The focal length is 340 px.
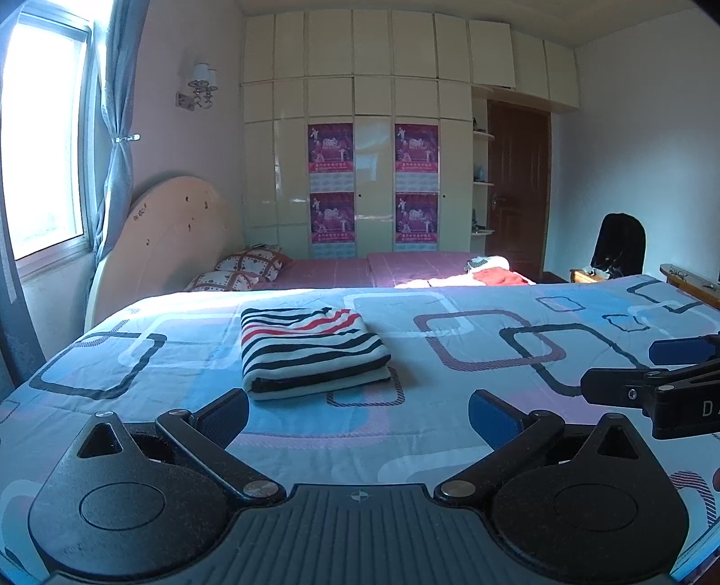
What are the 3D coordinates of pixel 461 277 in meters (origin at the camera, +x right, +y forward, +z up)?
(0.589, 1.882, 0.209)

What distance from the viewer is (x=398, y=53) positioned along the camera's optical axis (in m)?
2.358

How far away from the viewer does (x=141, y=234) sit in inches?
47.32

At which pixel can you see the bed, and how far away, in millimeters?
[449, 405], 443 millimeters

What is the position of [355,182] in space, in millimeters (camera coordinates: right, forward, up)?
(-36, 2843, 1168)

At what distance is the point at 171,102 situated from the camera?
140.2 cm

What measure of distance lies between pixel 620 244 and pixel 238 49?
3837 mm

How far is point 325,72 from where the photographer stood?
94.84 inches

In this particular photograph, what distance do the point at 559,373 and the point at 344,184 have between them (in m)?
2.703

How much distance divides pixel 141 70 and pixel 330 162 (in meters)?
1.898

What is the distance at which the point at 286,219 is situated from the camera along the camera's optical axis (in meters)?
2.913

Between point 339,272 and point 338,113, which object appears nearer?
point 339,272

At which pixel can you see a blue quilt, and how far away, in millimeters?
[315, 450], 367 millimeters

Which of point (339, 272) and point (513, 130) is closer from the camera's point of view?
point (339, 272)

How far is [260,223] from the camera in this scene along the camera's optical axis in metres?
2.898

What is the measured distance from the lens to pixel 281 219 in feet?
9.545

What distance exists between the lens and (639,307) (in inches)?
28.89

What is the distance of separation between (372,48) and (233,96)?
1297 millimetres
